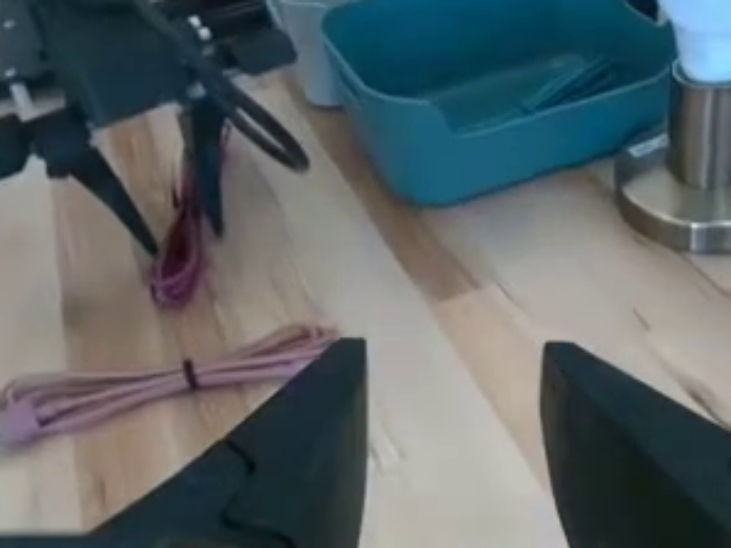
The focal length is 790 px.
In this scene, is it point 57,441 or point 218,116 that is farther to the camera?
point 218,116

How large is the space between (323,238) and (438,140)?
3.39 inches

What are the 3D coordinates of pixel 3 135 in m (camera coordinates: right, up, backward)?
(-0.177, 0.068, -0.389)

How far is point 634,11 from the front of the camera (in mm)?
488

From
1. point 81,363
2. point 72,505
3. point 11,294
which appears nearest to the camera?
point 72,505

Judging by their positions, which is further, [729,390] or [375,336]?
[375,336]

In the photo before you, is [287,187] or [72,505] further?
[287,187]

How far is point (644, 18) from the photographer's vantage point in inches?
18.97

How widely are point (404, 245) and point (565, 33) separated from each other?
218 mm

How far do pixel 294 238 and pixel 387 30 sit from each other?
0.157m

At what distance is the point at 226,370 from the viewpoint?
37.3 centimetres

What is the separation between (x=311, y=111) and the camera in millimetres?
552

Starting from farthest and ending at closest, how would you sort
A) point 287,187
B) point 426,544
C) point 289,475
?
point 287,187 → point 426,544 → point 289,475

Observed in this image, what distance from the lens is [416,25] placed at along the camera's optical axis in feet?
1.676

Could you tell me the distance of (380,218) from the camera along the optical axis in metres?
0.453

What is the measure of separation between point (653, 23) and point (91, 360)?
373mm

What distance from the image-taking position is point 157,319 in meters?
0.414

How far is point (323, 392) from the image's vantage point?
0.087 m

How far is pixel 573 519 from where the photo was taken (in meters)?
0.093

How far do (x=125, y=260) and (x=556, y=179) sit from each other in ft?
0.820

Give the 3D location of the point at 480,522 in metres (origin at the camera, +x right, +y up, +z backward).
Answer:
(0.044, -0.094, -0.306)

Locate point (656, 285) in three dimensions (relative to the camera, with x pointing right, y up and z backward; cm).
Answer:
(14.1, -0.5, -38.5)

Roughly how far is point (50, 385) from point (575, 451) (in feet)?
1.092
